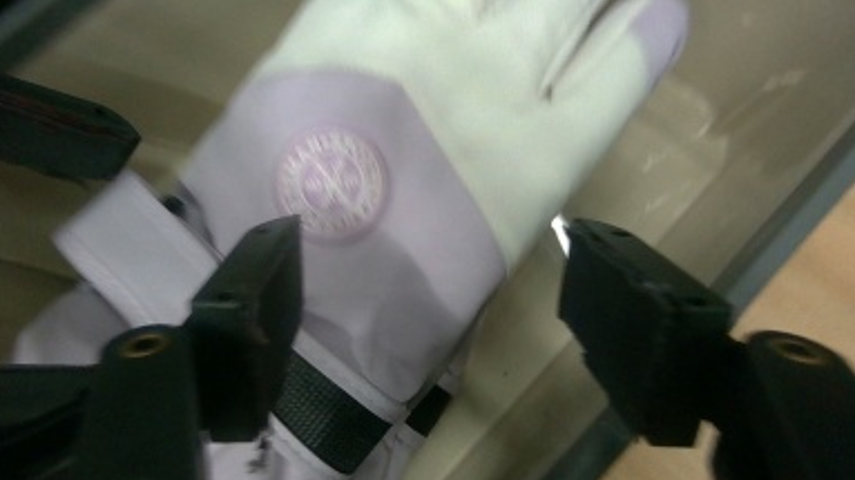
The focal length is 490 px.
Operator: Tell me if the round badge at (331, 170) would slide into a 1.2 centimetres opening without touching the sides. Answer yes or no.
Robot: no
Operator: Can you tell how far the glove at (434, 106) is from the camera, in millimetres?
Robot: 128 millimetres
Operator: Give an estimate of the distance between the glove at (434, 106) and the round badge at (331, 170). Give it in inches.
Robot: 1.3 inches
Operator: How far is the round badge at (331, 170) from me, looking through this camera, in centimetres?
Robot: 12.4 centimetres
